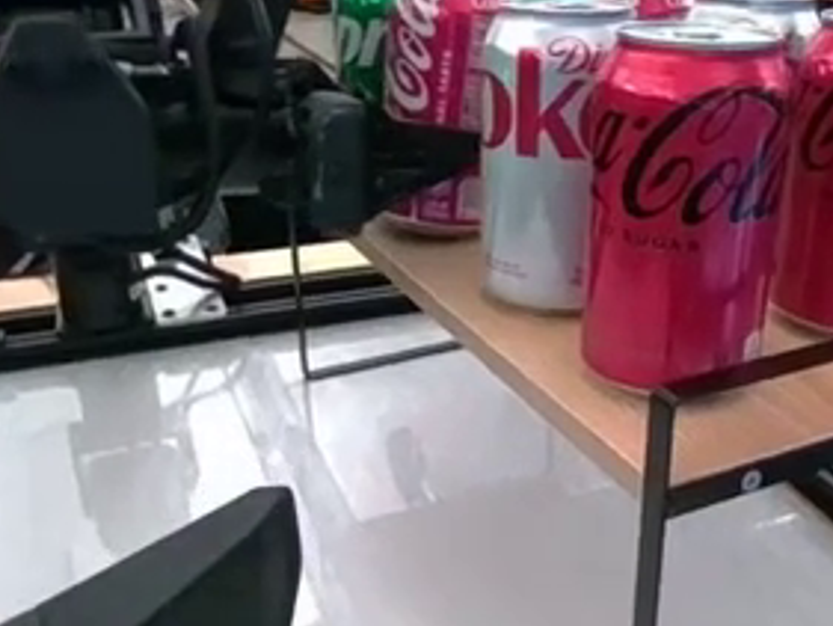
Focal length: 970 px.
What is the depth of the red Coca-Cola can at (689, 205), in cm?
31.6
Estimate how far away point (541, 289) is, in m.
0.400
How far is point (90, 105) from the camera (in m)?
0.336
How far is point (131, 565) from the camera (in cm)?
8.4
